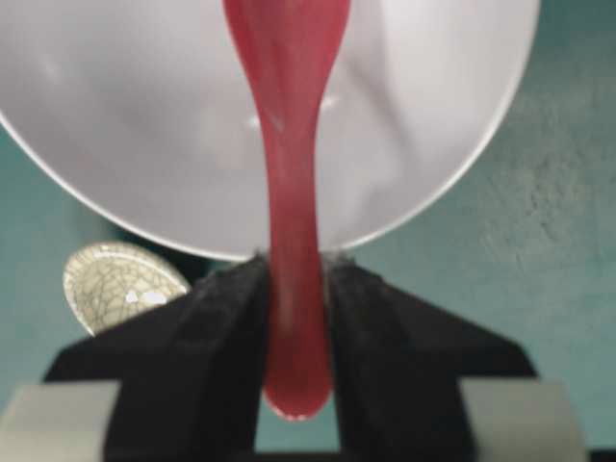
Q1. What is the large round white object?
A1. A bowl or dish

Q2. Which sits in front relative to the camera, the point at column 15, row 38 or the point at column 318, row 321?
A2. point at column 318, row 321

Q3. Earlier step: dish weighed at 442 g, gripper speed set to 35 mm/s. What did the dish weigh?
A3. The dish weighed 442 g.

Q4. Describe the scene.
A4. A dark gripper reaches in from the bottom, with a long, smooth red object between its fingers that extends over a round white dish. The dish sits on a blue-green surface. A small pale oval item with a crackle-like pattern lies to the lower left.

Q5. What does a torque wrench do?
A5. It tightens a bolt or nut to a chosen amount of turning force.

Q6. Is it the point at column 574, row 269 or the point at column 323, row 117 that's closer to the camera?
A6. point at column 323, row 117

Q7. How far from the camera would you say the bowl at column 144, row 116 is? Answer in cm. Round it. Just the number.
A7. 22

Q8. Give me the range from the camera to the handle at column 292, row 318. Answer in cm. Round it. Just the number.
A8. 15

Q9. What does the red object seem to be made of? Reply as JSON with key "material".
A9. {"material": "plastic or silicone"}

